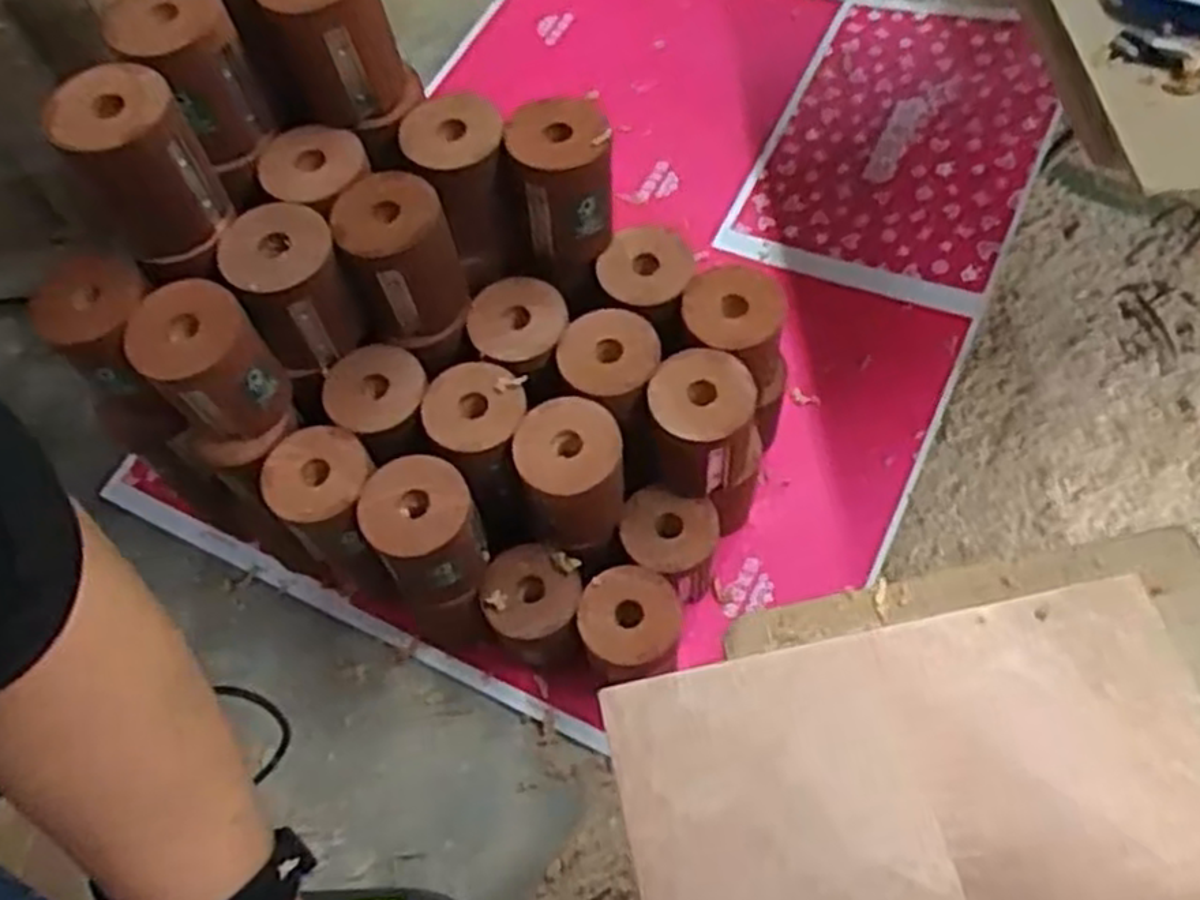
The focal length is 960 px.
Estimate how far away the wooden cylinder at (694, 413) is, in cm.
74.4
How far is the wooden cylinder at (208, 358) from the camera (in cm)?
68.4
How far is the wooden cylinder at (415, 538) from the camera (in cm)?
72.4
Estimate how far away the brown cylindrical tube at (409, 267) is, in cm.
72.7
